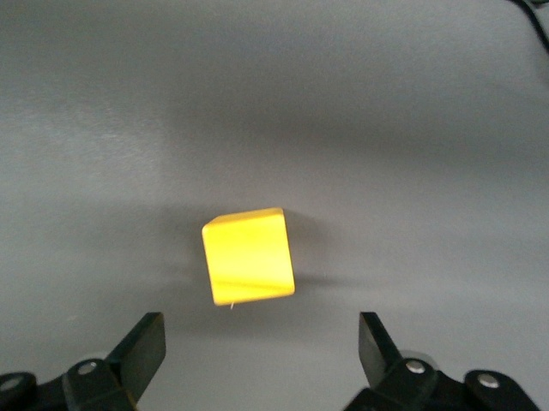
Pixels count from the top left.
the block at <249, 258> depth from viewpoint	20.0 centimeters
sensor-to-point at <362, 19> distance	23.9 centimeters
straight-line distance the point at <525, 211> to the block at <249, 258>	21.5 centimeters
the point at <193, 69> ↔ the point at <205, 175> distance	7.7 centimeters
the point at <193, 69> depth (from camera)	23.9 centimeters
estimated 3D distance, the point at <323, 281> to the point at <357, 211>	5.9 centimeters
